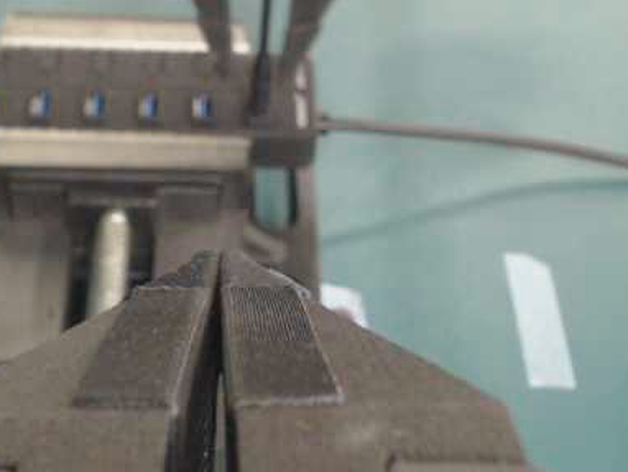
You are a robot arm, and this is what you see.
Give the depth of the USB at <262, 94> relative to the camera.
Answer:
38.4 centimetres.
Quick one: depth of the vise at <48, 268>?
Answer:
37.5 centimetres.
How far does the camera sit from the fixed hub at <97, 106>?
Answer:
38.6 centimetres.
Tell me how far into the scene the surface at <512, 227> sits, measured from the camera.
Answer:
43.5 centimetres.
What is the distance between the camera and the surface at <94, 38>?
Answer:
41.2 centimetres.
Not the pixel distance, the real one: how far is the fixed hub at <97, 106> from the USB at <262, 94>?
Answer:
6.2 centimetres.
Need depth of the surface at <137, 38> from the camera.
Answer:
41.4 centimetres.
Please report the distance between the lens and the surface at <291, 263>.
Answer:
40.0 centimetres.
